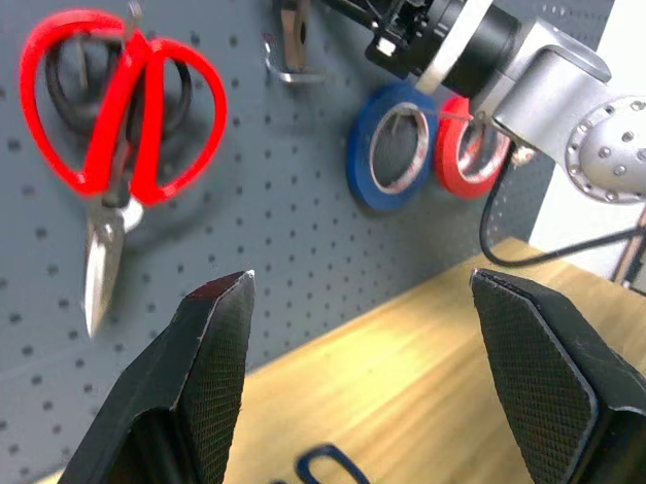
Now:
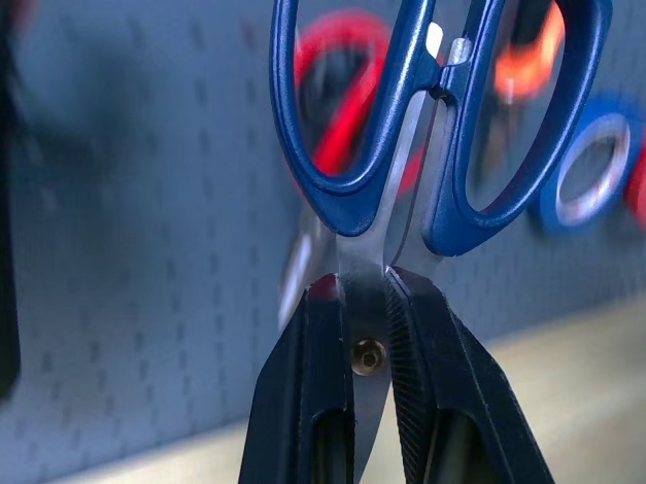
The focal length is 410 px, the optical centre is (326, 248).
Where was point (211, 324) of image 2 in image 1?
[31, 359]
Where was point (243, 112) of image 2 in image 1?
[10, 126]
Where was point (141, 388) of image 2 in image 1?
out of view
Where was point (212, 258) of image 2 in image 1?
[13, 287]
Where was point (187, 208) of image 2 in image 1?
out of view
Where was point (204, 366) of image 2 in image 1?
[34, 406]
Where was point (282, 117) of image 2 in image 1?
moved
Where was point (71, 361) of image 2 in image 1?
out of view
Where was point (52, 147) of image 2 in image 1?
out of view
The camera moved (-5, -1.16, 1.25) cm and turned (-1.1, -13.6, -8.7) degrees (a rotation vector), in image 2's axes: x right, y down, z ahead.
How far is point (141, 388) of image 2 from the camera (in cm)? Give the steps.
Match in image 1: out of view, so can't triangulate
Estimated depth: about 28.4 cm
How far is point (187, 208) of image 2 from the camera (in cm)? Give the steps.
Match in image 1: out of view, so can't triangulate
Estimated depth: about 22.7 cm
